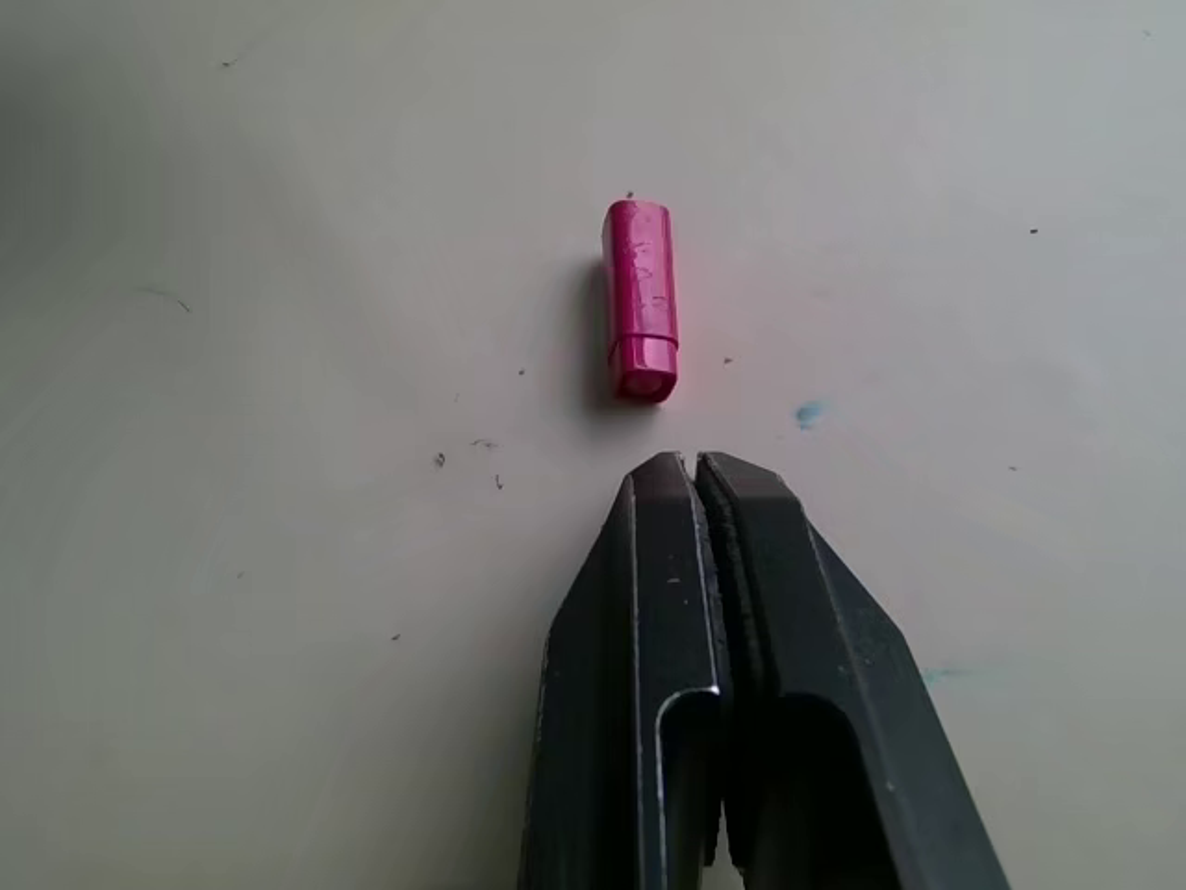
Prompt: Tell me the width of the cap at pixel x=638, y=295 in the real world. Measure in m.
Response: 0.010 m.

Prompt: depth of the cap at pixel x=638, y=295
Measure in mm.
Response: 109 mm.

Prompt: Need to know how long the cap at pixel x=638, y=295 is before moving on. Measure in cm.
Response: 3.2 cm.

